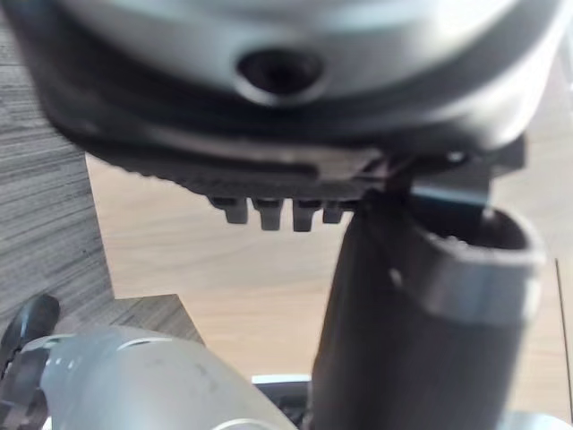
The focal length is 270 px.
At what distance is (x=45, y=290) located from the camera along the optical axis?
509 mm

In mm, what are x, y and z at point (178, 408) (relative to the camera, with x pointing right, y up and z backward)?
(-65, -96, -146)

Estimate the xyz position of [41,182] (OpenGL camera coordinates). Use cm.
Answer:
(-50.8, 9.7, -52.2)

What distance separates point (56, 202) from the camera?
0.540 metres

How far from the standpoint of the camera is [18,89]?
50.0 cm

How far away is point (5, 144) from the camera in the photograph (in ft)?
1.576

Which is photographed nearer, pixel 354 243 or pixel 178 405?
pixel 354 243

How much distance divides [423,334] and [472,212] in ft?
0.085

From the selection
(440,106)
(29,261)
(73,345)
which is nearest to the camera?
(440,106)

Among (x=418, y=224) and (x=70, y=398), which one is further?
(x=70, y=398)

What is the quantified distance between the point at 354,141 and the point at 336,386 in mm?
58

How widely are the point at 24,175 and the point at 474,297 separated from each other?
2.380 feet

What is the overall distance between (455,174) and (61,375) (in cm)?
29.6

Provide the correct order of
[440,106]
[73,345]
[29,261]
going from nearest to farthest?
[440,106]
[73,345]
[29,261]

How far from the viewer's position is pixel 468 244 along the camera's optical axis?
53mm

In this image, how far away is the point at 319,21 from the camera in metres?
0.046

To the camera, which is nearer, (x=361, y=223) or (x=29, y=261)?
(x=361, y=223)

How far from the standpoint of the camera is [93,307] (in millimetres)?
573

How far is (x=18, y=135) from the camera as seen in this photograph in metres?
0.498

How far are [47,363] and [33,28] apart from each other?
0.306 metres

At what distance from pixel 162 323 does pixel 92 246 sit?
26.2 centimetres

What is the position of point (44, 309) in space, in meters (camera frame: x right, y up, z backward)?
(-0.476, -0.146, -0.495)

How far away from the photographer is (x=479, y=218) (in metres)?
0.053
